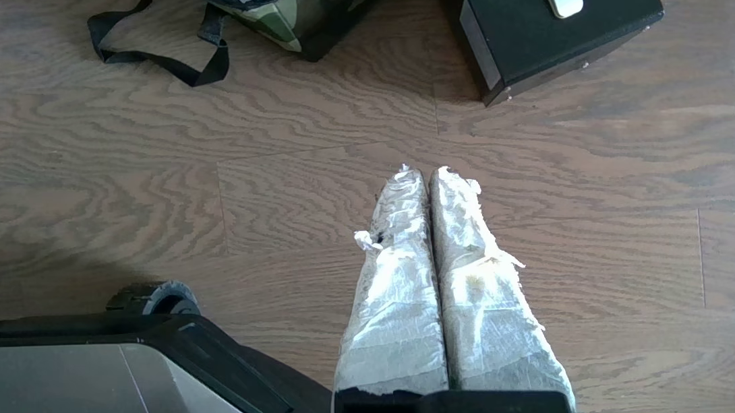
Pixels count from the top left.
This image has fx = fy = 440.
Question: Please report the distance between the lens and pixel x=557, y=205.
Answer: 55.5 centimetres.

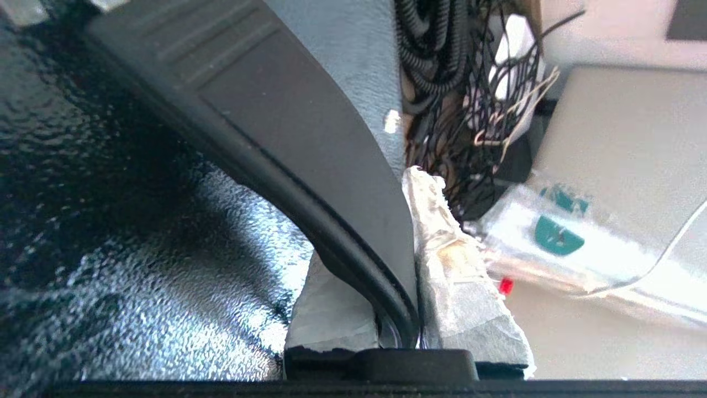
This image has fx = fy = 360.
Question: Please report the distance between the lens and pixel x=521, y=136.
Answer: 94.9 centimetres.

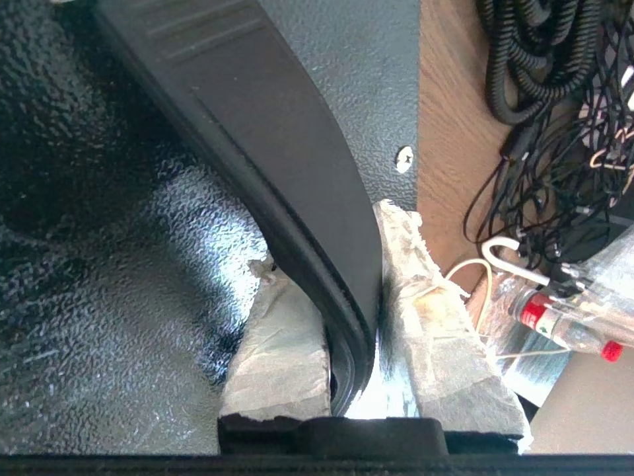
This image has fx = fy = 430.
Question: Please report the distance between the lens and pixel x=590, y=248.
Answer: 79.7 centimetres.

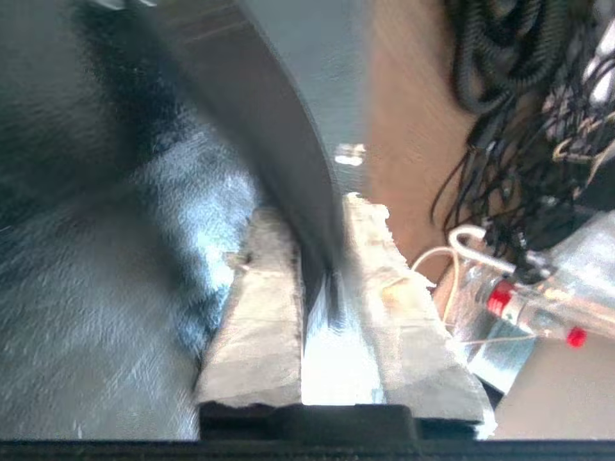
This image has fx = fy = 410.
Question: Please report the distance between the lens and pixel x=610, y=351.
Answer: 68.6 centimetres.

